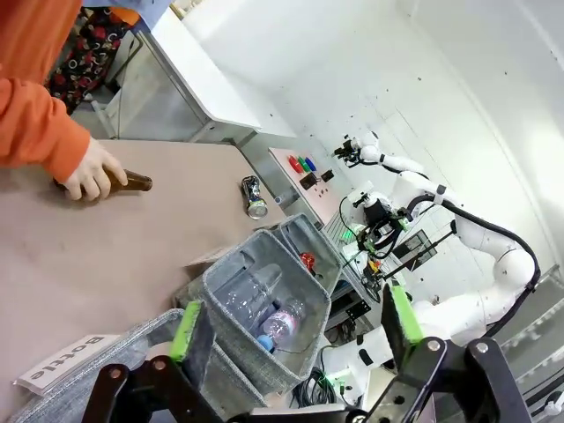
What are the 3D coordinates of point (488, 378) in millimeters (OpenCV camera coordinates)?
(60, 47, 70)

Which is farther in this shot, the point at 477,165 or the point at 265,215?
the point at 477,165

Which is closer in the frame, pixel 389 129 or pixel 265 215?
pixel 265 215

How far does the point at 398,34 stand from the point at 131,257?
344.8cm

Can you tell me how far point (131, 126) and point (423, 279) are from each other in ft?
10.470

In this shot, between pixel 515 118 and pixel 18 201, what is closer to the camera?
pixel 18 201

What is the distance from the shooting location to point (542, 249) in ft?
9.540

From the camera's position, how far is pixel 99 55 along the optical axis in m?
0.944

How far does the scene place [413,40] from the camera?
2.823 meters

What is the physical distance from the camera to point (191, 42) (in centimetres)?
153.2

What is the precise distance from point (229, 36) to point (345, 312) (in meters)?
2.098

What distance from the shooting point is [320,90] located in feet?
10.743

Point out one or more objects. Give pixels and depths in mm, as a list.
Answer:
- white wall (455, 81): 2804 mm

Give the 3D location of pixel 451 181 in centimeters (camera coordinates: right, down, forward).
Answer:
(182.6, -37.9, 310.1)

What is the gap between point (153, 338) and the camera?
0.371 m

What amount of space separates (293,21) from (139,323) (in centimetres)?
252.6

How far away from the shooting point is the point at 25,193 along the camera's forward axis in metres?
0.329

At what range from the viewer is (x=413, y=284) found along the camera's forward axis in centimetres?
331.3
